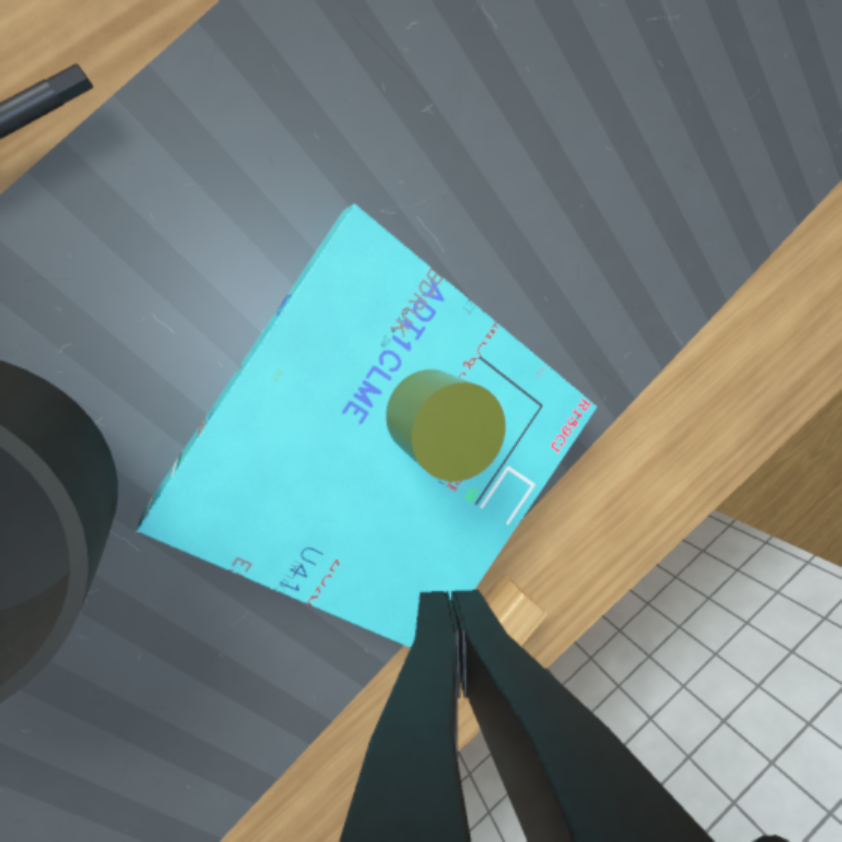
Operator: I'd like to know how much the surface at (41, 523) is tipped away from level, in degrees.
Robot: 0 degrees.
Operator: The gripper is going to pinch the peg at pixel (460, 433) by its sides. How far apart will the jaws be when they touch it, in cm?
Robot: 3.5 centimeters.
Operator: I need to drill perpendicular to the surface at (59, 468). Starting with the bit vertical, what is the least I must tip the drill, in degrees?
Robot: 89 degrees.
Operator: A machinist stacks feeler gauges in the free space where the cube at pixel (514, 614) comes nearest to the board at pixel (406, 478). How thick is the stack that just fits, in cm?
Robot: 2.2 centimeters.
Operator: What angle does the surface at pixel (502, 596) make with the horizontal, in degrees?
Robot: 90 degrees.
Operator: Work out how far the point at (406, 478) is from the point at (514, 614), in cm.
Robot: 9.1 centimeters.
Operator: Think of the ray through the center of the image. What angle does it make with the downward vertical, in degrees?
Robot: 25 degrees.
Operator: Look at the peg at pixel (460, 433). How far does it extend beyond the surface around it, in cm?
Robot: 3.0 centimeters.
